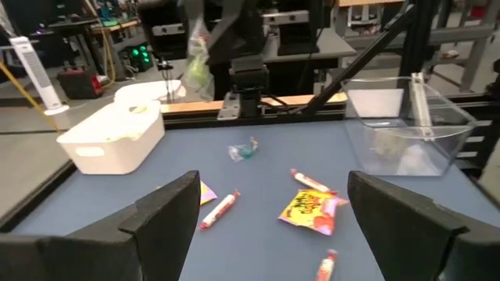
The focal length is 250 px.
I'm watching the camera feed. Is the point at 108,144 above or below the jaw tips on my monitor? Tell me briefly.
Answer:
In the image, the point at 108,144 is above the jaw tips.
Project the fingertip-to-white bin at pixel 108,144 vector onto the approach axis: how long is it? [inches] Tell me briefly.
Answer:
13.0 inches.
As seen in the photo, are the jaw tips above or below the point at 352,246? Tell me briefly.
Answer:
The jaw tips appear above the point at 352,246 in the photo.
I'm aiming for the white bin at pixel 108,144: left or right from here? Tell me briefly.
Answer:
That's left.
